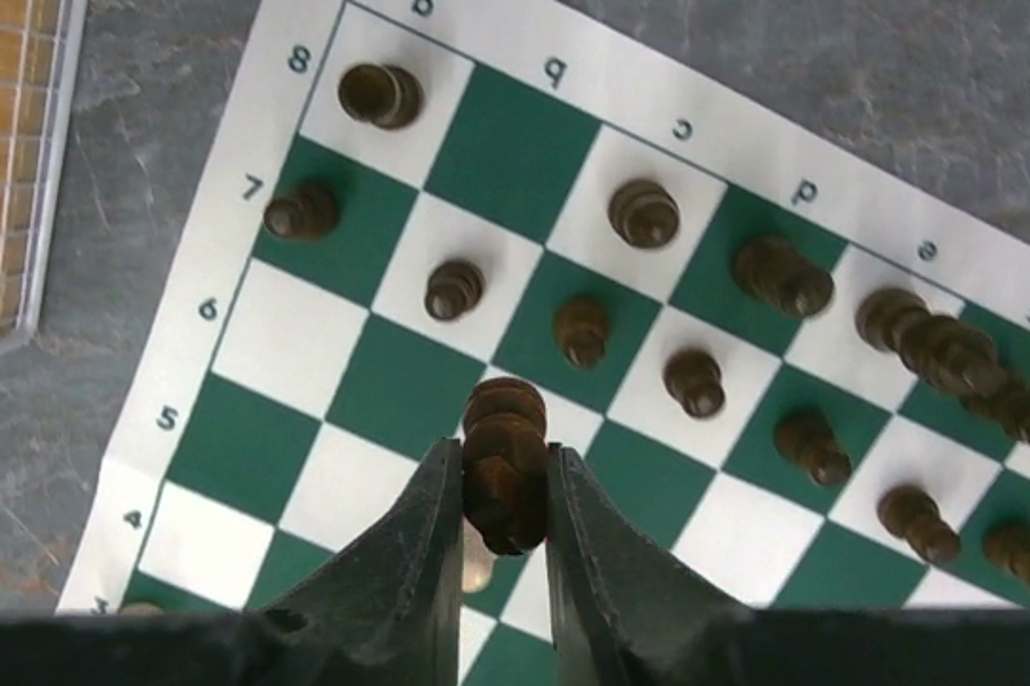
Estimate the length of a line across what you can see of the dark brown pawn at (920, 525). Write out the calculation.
True size ≈ 2.7 cm
Endpoints: (887, 492), (953, 558)
Size in pixels = √((953 − 887)² + (558 − 492)²) = 93 px
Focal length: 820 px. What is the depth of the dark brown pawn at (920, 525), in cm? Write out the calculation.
Depth = focal length × true size / size in pixels = 820 × 2.7 / 93 = 23.8 cm
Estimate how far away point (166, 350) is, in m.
0.24
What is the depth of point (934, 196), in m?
0.22
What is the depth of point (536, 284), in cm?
22.9
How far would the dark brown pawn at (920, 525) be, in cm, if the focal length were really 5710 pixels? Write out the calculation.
Depth = focal length × true size / size in pixels = 5710 × 2.7 / 93 = 165.8 cm
